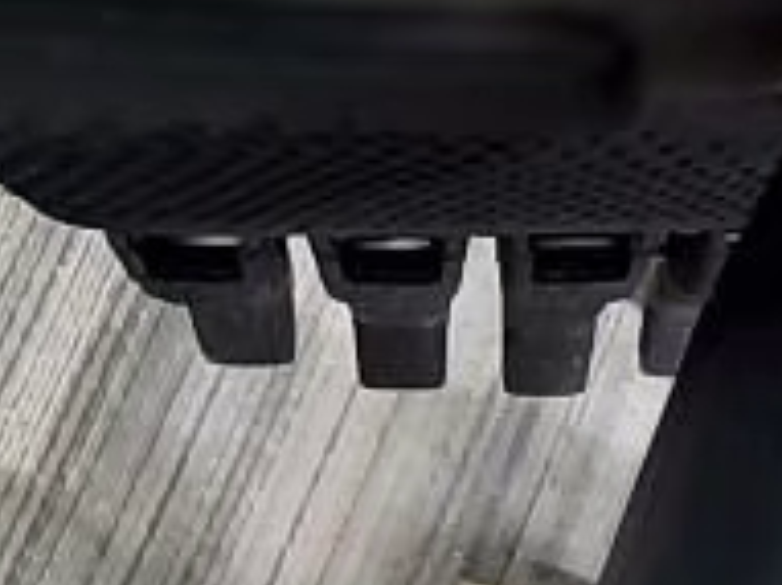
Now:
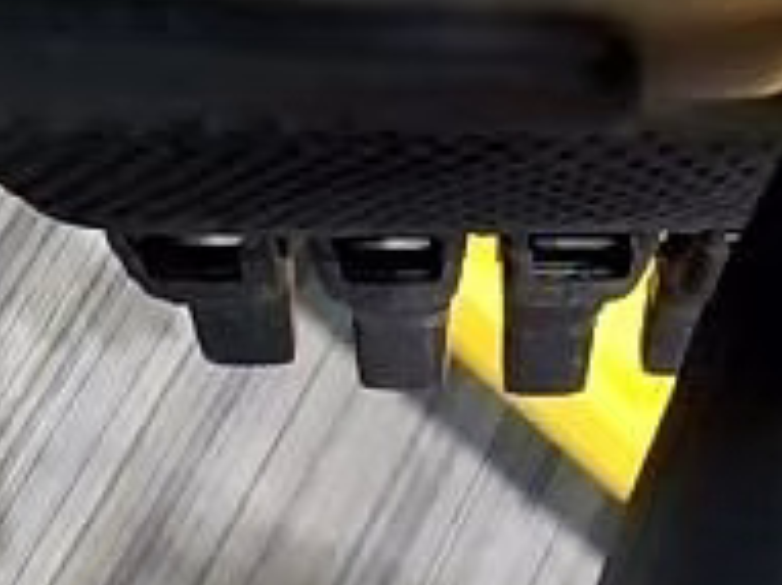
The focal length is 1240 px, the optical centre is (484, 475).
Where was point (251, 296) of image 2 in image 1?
on the gripper
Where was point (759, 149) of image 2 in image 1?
on the gripper
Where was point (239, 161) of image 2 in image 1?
on the gripper
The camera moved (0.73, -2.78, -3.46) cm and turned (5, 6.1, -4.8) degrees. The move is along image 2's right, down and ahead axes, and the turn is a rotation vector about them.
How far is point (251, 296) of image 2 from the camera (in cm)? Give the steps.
In image 1: it moves with the camera, so can't triangulate
Depth: about 16.8 cm
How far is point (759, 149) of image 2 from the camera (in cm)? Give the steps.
In image 1: it moves with the camera, so can't triangulate
Depth: about 9.6 cm
